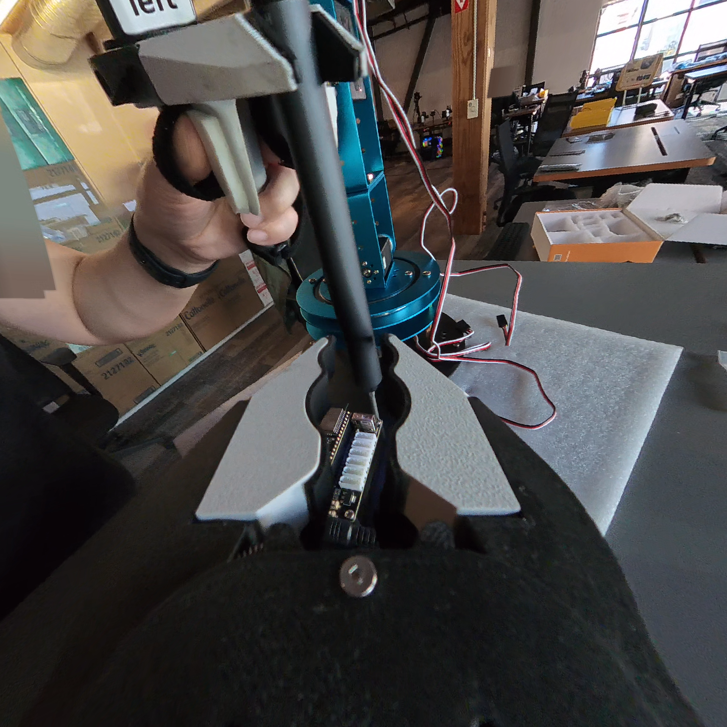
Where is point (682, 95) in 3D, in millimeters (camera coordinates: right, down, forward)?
(5092, -4281, 4874)

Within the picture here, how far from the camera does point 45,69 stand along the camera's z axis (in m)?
3.482

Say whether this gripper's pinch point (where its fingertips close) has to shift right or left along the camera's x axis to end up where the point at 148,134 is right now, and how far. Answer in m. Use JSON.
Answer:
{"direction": "left", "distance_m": 1.346}

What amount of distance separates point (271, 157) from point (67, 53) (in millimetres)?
5888

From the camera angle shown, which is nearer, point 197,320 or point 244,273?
point 197,320

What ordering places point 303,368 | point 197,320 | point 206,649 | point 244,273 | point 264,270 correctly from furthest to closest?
point 244,273 → point 197,320 → point 264,270 → point 303,368 → point 206,649

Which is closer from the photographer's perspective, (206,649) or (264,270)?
(206,649)

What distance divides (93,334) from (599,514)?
46.8 cm

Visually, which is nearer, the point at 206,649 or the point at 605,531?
the point at 206,649

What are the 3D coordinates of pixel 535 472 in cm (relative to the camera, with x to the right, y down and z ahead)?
(4.0, 2.6, 7.2)

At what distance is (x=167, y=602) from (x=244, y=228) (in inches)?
8.10

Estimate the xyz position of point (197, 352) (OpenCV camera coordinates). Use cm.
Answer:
(-133.3, -9.0, 244.9)

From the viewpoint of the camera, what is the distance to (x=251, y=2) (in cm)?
8.4

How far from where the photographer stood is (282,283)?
5.442 feet

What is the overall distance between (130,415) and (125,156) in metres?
1.634

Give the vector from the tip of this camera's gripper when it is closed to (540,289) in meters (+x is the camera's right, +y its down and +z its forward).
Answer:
(0.197, -0.069, 0.184)

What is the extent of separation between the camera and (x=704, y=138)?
4.384 meters

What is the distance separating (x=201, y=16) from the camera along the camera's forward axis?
325.6 centimetres

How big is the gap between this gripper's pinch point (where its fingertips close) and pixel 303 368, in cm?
5.1

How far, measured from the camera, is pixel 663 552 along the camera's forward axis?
145 millimetres

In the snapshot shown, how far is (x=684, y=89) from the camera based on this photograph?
15.372 feet

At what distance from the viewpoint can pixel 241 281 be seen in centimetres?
267.4

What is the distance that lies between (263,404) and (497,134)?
2.701 meters

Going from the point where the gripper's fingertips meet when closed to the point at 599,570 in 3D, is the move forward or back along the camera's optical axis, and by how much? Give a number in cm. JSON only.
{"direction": "back", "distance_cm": 9.9}

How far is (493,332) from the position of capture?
29.0 centimetres

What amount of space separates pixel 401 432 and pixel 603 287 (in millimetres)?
347

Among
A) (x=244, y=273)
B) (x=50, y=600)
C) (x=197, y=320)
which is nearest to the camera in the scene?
(x=50, y=600)
